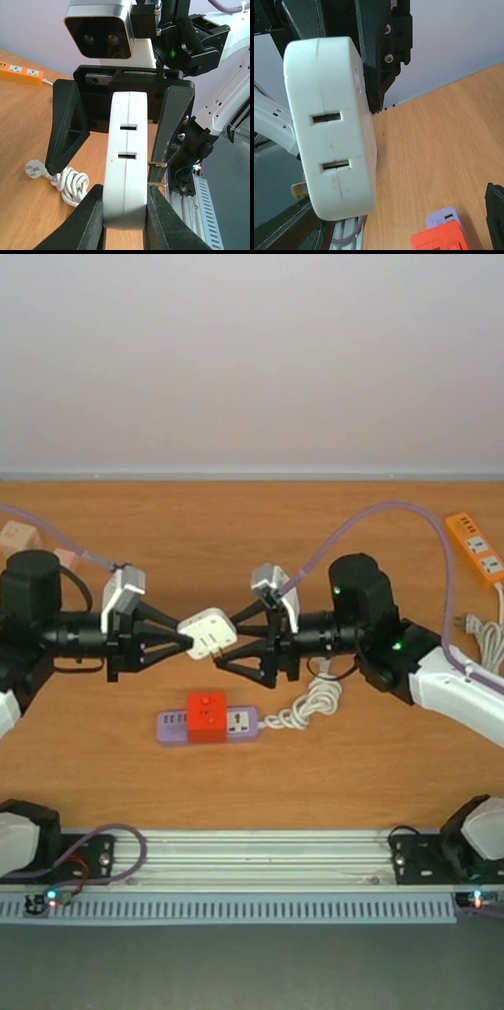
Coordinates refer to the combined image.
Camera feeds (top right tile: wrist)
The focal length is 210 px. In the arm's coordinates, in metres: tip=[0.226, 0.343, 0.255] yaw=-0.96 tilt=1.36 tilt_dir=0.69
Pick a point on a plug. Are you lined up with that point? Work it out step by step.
Plug: pixel (330, 125)
Spot straight below the gripper: (411, 196)
Error right in the picture ≈ -0.001 m
Error up in the picture ≈ -0.013 m (as if seen from straight overhead; perspective puts the point's pixel above the landing spot)
Picture right, in the arm's axes = (cos(yaw), sin(yaw)) = (cos(-0.96), sin(-0.96)) = (0.574, -0.819)
Picture up, in the arm's axes = (-sin(yaw), cos(yaw)) = (0.819, 0.574)
Move = error right * picture right + error up * picture up = -0.001 * (0.574, -0.819) + (-0.013) * (0.819, 0.574) = (-0.011, -0.007) m
Target = tip + move = (0.226, 0.343) + (-0.011, -0.007) = (0.215, 0.336) m
Distance to move = sqrt((-0.011)^2 + (-0.007)^2) = 0.013 m
Lined up (within 0.02 m)? 0.013 < 0.02, so yes
